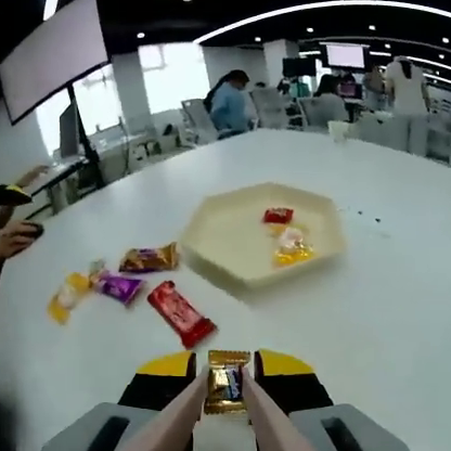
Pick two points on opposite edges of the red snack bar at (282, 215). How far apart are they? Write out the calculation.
Physical span: about 3.1 cm
Endpoints: (265, 214), (292, 216)
Span in pixels = sqrt((292 - 265)^2 + (216 - 214)^2) = 27 px
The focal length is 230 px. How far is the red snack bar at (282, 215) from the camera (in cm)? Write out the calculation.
Distance from the camera = focal length * physical span / span in pixels = 230 * 3.1 / 27 = 26.4 cm
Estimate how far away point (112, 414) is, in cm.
4.9
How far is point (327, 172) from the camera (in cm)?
36.1
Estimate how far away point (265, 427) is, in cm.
4.9
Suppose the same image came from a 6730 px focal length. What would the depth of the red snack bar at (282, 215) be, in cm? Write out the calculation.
Distance from the camera = focal length * physical span / span in pixels = 6730 * 3.1 / 27 = 772.7 cm
